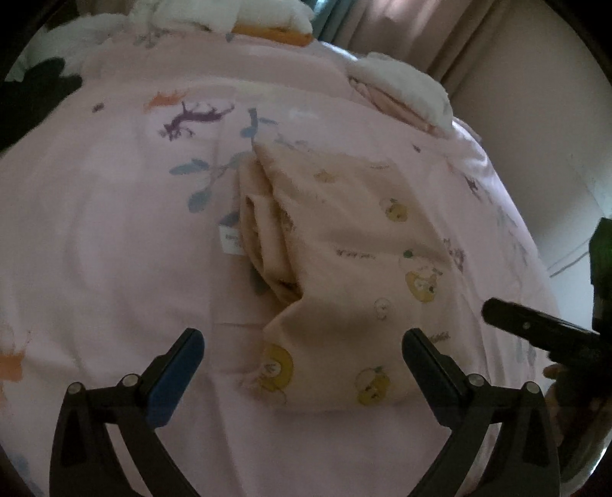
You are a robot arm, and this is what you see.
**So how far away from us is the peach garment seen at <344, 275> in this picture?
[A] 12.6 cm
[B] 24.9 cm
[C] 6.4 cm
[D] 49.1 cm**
A

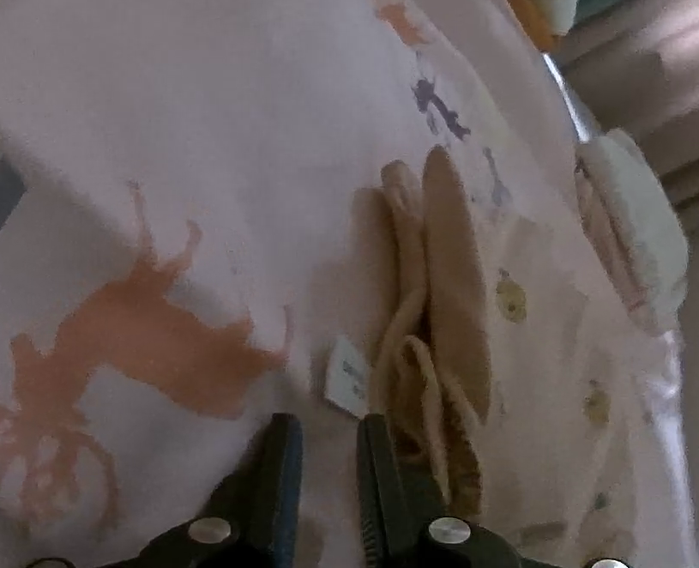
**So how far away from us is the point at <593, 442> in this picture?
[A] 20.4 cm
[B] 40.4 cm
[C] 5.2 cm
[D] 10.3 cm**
A

